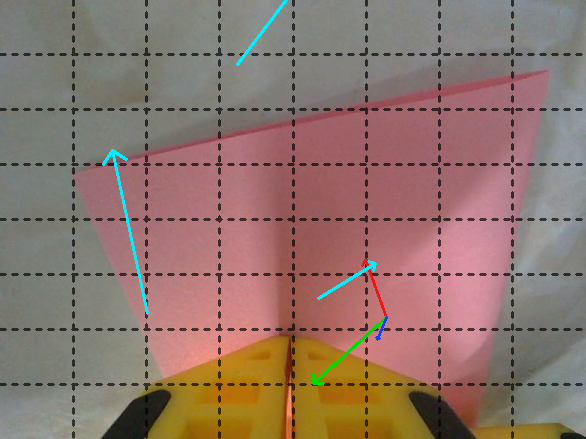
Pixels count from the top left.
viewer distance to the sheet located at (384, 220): 83 mm
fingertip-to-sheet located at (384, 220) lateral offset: Right 22 mm
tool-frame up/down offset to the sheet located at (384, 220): Up 36 mm
